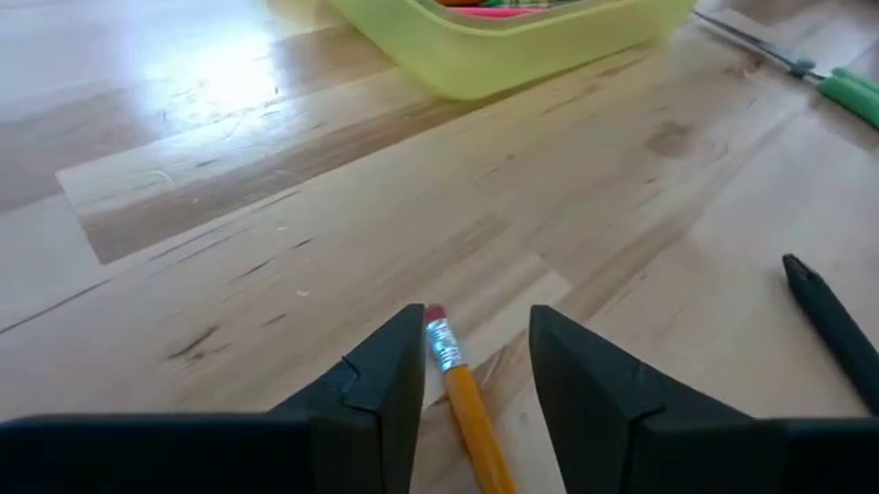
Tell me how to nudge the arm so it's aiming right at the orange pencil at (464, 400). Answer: left: 0.004 m and down: 0.024 m
